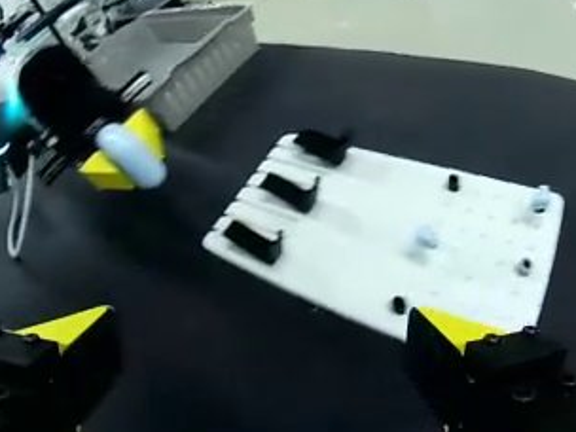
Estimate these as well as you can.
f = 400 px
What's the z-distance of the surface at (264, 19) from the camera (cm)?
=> 252.7cm
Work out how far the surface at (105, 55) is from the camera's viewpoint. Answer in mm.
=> 704mm
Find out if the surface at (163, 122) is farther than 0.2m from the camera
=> yep
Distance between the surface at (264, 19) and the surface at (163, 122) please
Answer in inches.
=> 92.2in
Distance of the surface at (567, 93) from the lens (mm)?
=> 345mm
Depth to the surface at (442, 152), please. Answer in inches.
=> 14.2in
